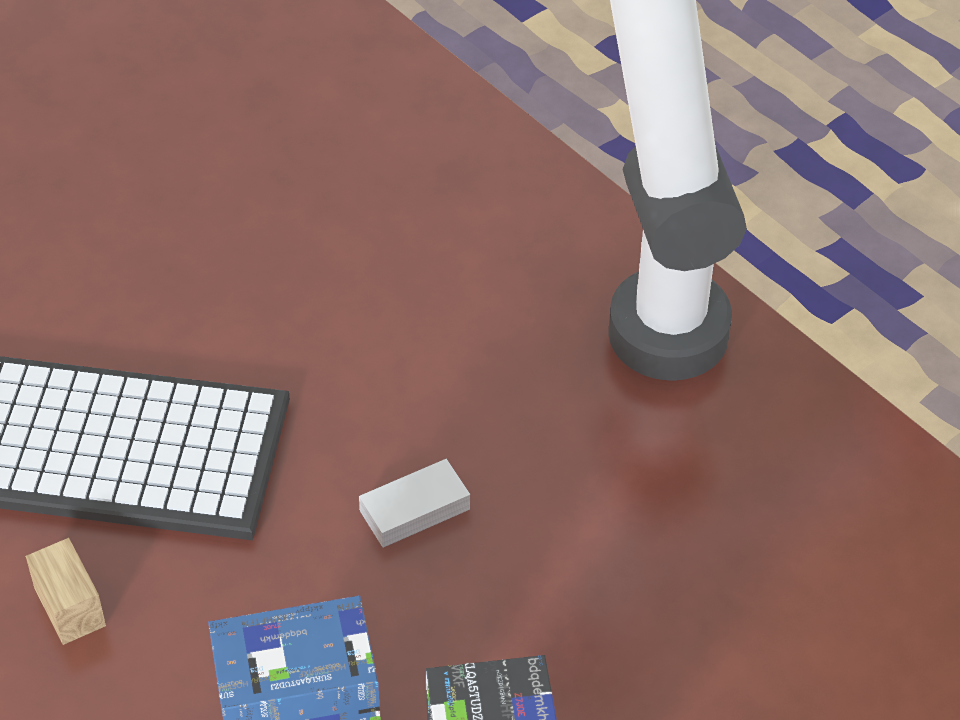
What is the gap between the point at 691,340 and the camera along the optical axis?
1.613 m

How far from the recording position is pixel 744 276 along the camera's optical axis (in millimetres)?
2899

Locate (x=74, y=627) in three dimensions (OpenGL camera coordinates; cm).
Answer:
(-27.7, -18.3, -147.4)

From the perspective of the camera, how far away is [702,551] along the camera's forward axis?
153.4cm

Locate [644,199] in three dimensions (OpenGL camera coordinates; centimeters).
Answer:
(11.6, 11.3, -152.2)

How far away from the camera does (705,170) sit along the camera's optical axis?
149.0 cm

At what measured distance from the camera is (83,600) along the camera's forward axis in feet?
4.781

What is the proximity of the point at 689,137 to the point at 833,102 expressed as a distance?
171.3 centimetres

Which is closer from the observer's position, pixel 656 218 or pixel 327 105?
pixel 656 218

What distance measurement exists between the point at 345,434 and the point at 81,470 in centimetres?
19.4

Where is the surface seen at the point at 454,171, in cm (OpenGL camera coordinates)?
(-2.1, 15.5, -177.3)

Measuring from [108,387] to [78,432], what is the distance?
0.145 feet

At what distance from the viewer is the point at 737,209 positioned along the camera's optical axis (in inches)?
59.26

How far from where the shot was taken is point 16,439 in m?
1.573

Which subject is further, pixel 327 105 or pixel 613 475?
pixel 327 105

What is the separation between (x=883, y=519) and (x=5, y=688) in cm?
62.8

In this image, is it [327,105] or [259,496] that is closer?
[259,496]

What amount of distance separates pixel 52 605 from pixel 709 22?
6.540ft

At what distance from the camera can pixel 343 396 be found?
1.622 meters

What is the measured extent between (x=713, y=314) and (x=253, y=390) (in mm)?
351

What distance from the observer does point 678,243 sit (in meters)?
1.519
